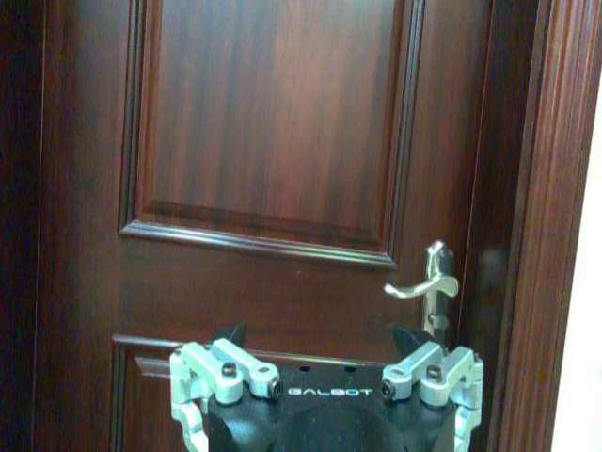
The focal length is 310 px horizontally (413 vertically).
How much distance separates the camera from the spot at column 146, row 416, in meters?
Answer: approximately 0.543 m
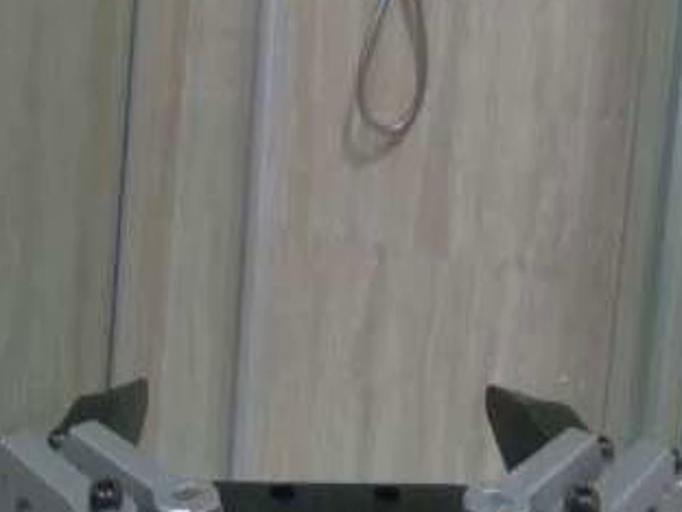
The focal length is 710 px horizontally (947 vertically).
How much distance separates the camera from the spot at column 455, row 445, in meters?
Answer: approximately 1.290 m
